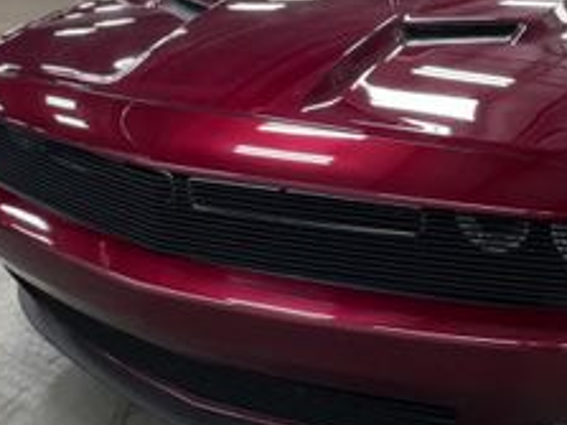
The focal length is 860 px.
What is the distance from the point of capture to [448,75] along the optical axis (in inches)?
52.5

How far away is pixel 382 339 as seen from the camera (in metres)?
1.18

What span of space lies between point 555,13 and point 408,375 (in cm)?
78

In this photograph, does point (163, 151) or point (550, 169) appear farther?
point (163, 151)

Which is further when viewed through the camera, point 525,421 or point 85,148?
point 85,148

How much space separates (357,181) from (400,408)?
0.38 metres

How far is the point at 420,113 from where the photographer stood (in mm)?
1232

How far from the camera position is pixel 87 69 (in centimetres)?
158

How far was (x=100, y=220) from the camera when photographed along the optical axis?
1.50 metres

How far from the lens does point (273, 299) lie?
4.15 ft

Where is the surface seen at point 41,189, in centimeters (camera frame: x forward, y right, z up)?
(163, -43, 5)

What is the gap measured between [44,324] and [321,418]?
0.69 metres

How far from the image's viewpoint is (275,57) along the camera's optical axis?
1.44 metres

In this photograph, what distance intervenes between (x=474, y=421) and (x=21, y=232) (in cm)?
86

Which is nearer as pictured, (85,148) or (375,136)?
(375,136)

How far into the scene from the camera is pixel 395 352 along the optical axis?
1.18m

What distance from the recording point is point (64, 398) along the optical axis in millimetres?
2025

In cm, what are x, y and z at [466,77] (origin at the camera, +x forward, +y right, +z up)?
(132, 29, 21)

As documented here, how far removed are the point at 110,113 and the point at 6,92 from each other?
1.07ft

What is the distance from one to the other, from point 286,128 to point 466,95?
0.28 m

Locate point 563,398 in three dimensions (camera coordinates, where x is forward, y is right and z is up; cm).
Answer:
(114, 38, -25)
